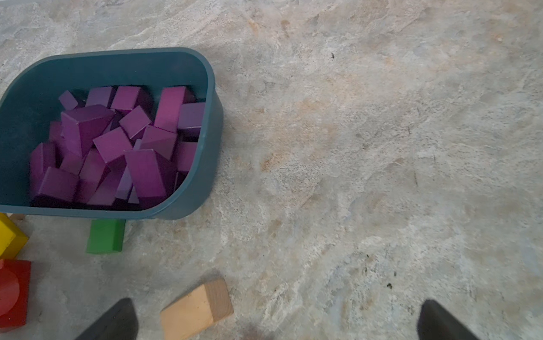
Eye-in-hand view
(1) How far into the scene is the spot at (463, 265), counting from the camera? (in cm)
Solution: 25 centimetres.
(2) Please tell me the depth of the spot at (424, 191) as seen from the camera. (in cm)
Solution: 28 centimetres.
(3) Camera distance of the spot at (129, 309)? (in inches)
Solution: 4 inches.
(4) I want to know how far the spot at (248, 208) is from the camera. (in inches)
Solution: 12 inches.
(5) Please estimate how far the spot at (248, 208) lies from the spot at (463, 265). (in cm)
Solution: 20 centimetres.
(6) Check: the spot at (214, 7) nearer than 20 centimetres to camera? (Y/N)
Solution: N.
